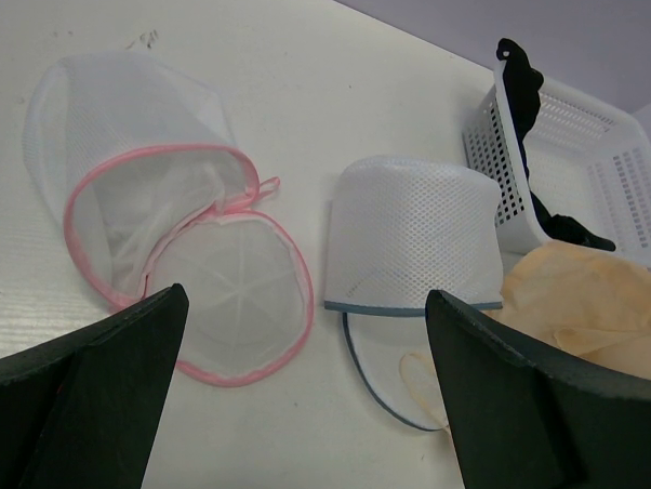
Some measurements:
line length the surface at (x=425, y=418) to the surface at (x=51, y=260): 36cm
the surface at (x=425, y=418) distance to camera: 40cm
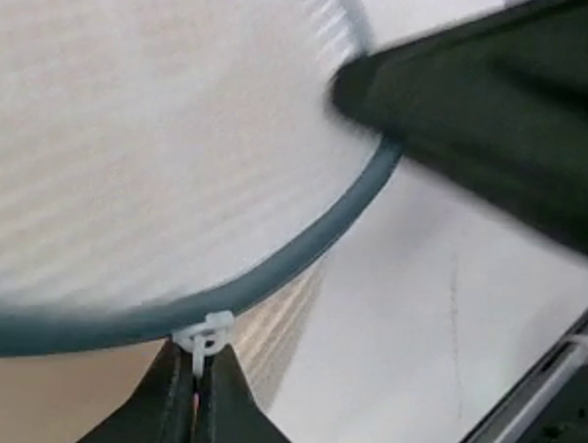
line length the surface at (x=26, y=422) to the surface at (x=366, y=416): 17cm
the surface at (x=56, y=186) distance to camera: 14cm
